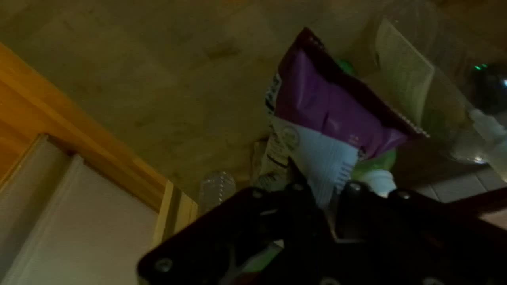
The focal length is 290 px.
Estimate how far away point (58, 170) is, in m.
1.373
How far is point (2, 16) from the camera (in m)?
0.326
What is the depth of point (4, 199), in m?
1.119
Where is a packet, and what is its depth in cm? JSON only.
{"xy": [337, 126], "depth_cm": 12.8}
